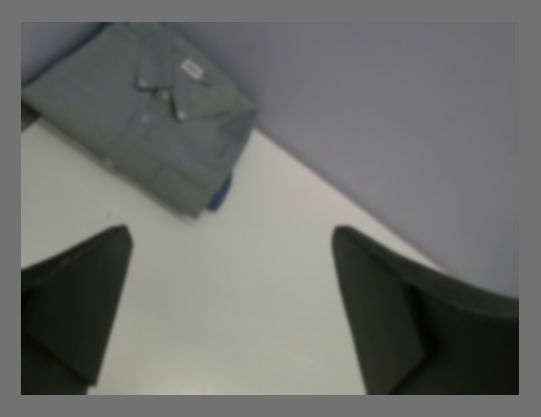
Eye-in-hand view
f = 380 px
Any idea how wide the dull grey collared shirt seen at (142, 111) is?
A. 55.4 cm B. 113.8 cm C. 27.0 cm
C
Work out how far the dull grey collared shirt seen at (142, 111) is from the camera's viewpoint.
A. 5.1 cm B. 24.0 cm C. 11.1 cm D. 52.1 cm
D
